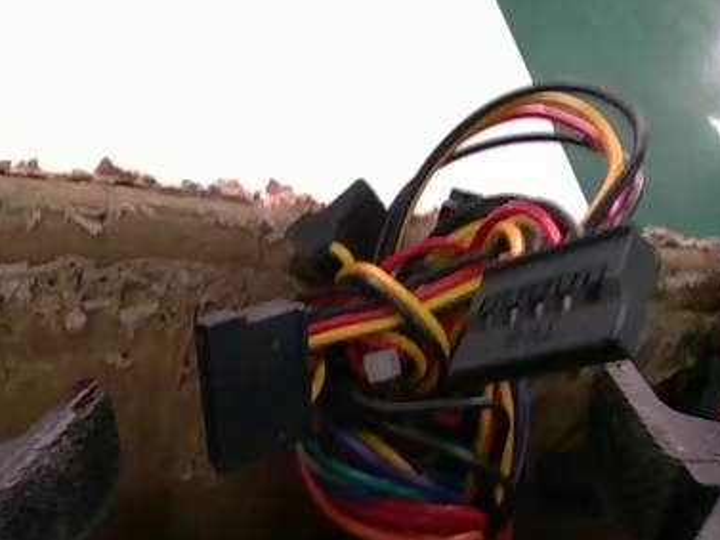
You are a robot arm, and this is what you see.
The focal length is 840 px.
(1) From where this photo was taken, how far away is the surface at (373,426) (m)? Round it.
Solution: Approximately 0.14 metres.
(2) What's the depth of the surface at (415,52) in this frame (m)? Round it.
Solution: Depth: 0.66 metres.
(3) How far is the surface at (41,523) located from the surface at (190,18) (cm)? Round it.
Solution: ~56 centimetres
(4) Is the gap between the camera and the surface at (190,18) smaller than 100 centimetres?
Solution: Yep.
